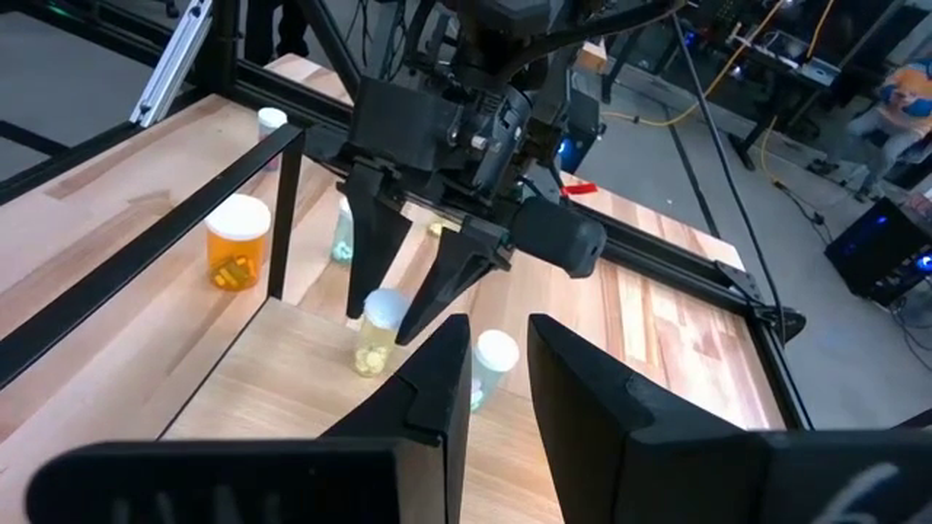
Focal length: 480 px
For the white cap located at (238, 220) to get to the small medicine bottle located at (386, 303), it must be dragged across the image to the right.
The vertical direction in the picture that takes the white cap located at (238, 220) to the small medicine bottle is down.
